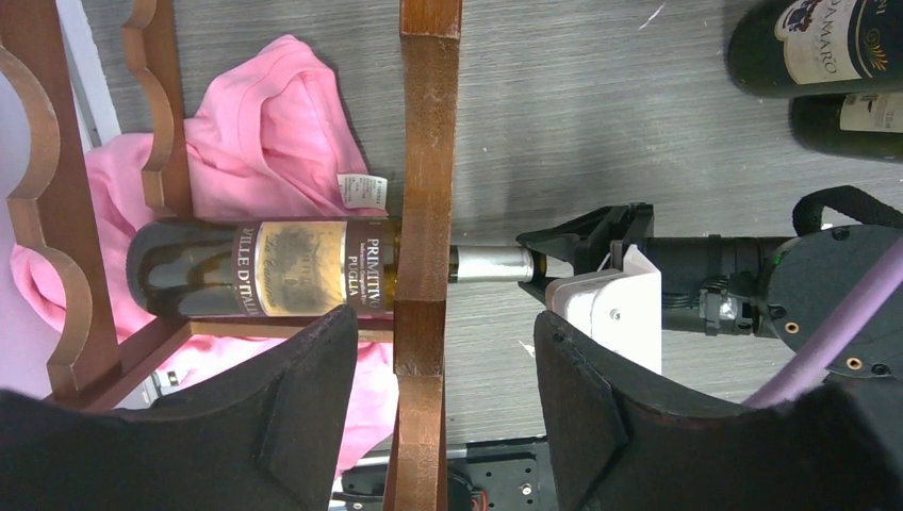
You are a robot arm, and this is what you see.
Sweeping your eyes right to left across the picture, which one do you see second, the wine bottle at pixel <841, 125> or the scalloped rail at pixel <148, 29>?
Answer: the scalloped rail
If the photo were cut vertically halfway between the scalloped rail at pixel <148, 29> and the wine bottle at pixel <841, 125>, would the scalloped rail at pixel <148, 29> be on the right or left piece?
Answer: left
